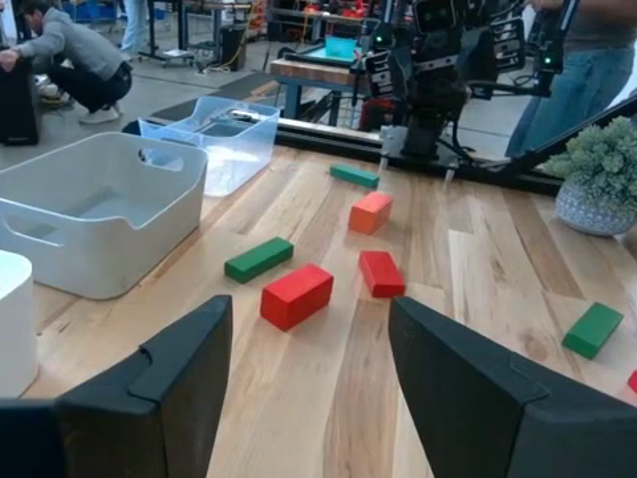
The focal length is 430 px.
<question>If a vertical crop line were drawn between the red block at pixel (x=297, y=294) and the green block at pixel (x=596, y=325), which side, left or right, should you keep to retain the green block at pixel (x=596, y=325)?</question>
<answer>right</answer>
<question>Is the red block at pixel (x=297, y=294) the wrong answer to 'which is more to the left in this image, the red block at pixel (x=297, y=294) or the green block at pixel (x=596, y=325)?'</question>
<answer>no</answer>
